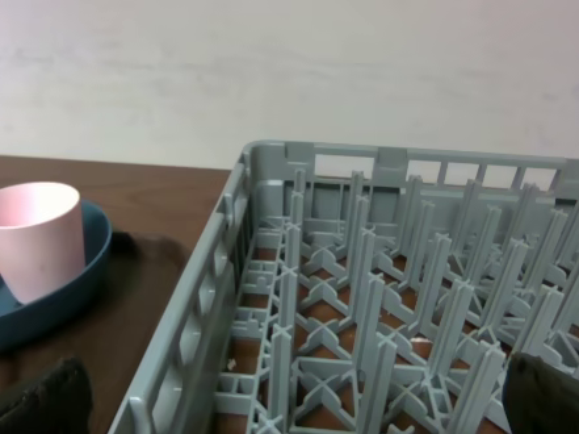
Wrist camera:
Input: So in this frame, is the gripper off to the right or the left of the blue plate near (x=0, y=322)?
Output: Right.
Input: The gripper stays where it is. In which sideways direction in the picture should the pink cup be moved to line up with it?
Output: Right.
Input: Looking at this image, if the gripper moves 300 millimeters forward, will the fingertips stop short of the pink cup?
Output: No.
